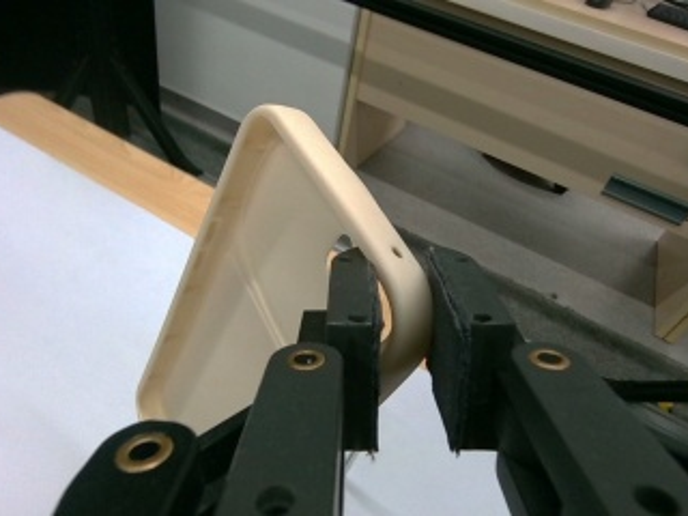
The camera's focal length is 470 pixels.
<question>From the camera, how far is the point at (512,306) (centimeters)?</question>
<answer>Looks like 139.5 cm.</answer>
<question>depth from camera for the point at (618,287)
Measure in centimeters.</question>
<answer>Around 153.7 cm.</answer>
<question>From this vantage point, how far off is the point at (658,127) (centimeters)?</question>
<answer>Its depth is about 108.8 cm.</answer>
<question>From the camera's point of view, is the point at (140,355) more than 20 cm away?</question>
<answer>Yes.</answer>
